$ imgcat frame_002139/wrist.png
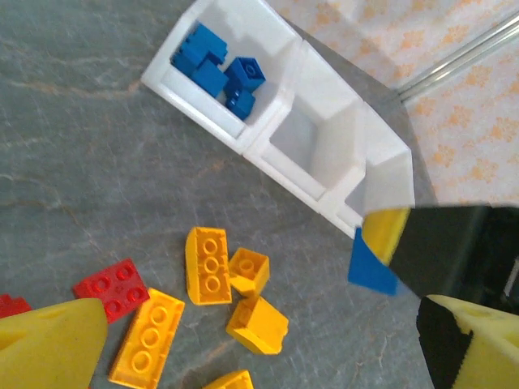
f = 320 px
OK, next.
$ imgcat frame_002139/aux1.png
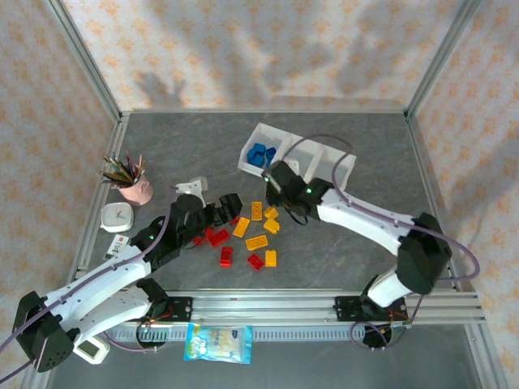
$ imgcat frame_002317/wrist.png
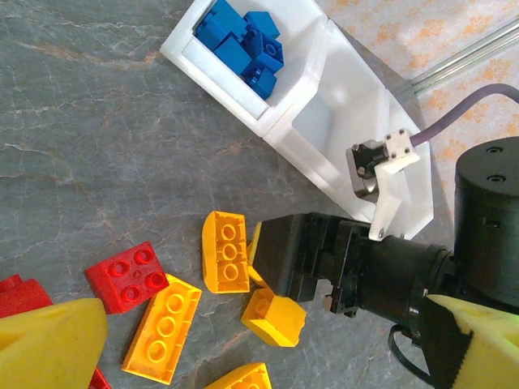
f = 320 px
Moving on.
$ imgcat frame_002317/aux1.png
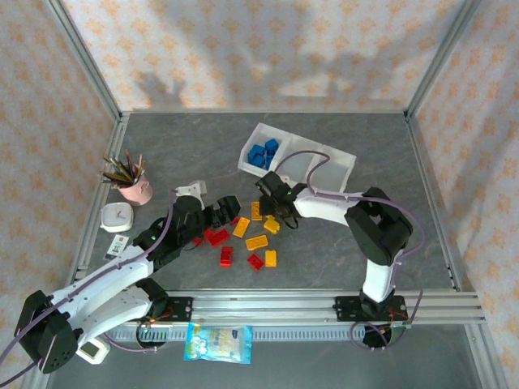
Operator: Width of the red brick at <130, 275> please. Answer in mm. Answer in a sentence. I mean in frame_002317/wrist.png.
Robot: The estimated width of the red brick at <130, 275> is 44 millimetres.
